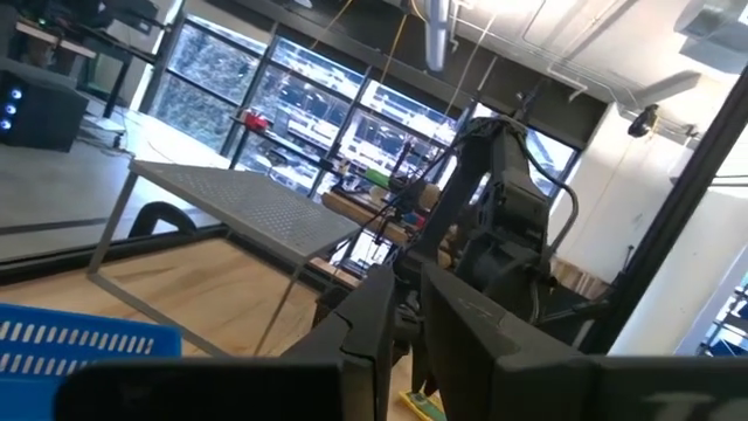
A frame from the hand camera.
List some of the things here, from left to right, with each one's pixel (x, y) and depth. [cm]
black computer tower: [34, 112]; 293.0 cm
blue plastic basket: [39, 347]; 29.2 cm

